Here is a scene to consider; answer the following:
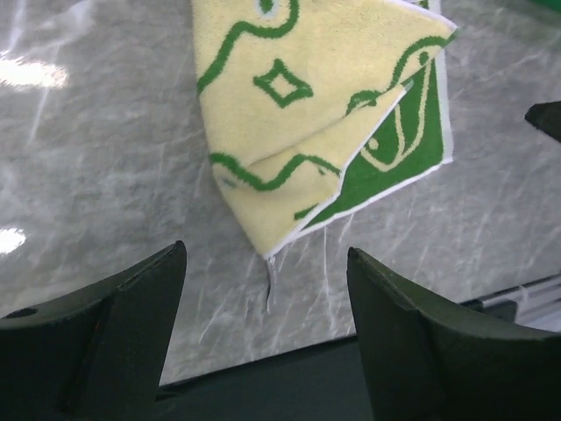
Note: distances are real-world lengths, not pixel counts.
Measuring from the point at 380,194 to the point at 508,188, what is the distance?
240 mm

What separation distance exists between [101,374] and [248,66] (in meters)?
0.21

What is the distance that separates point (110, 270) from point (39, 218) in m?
0.06

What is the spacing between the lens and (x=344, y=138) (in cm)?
30.0

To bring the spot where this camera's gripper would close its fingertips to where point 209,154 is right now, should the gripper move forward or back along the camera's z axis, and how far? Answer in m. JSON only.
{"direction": "forward", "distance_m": 0.104}

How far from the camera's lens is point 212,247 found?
269 mm

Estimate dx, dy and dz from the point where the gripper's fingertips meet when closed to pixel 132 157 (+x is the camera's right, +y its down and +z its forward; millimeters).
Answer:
(-92, -55, 80)

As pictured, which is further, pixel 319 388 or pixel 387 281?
pixel 319 388

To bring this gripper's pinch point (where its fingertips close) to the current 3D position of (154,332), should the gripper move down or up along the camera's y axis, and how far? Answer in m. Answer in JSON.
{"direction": "down", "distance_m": 0.022}

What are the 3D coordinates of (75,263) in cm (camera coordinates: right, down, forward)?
(-13.4, 3.4, 22.4)

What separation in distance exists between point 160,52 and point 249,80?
61 mm

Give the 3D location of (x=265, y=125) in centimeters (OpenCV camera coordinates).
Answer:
(-1.0, -6.3, 24.9)

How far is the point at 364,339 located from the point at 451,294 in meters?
0.38

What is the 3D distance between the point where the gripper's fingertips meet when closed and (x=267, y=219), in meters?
0.12

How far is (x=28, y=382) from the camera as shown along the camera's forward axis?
0.197 ft

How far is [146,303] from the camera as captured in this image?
4.22 inches

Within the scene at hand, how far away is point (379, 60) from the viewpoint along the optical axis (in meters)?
0.29

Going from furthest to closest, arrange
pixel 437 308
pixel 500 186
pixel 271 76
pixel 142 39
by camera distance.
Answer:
1. pixel 500 186
2. pixel 271 76
3. pixel 142 39
4. pixel 437 308

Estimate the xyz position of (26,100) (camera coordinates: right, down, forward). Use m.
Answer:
(-0.146, -0.065, 0.196)

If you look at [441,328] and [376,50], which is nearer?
[441,328]

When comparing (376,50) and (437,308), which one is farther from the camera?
(376,50)

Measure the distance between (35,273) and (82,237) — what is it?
3.5 centimetres

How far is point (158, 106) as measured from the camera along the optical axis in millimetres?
230

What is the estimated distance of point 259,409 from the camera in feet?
1.04

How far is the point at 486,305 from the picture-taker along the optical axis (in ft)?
1.59

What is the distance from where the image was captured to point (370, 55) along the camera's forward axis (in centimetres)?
28.1

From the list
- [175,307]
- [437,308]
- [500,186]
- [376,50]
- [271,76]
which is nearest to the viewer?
[437,308]
